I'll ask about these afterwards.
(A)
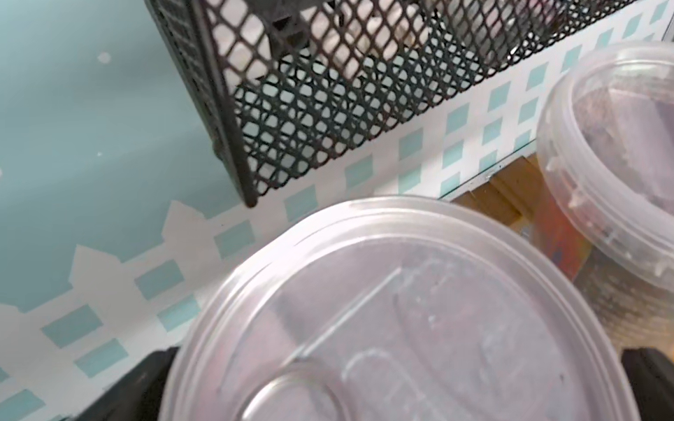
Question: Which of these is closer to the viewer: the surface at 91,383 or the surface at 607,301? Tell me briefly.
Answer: The surface at 607,301 is nearer.

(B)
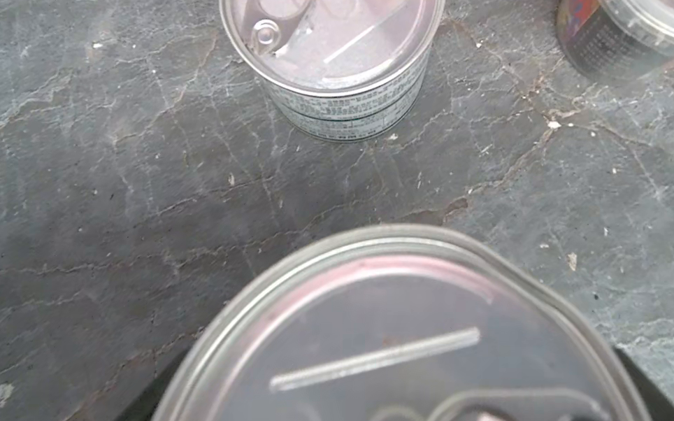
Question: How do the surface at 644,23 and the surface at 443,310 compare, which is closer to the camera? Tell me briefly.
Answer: Pretty sure it's the surface at 443,310.

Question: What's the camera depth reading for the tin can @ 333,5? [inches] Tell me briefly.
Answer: Approximately 5.9 inches.

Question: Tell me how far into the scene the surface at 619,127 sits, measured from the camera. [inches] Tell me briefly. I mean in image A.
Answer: Estimated at 4.1 inches.

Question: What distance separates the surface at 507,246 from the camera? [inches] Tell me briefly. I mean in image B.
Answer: Approximately 7.7 inches.

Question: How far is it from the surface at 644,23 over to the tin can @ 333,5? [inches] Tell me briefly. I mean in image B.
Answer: About 4.1 inches, straight-line.

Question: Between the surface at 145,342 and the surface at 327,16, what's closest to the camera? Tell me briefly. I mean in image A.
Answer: The closer one is the surface at 327,16.

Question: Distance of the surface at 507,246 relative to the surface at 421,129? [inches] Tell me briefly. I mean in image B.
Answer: Estimated: 2.3 inches.

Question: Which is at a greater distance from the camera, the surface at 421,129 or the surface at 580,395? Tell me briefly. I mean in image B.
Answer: The farther one is the surface at 421,129.

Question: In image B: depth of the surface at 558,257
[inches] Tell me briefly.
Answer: The depth is 7.6 inches.

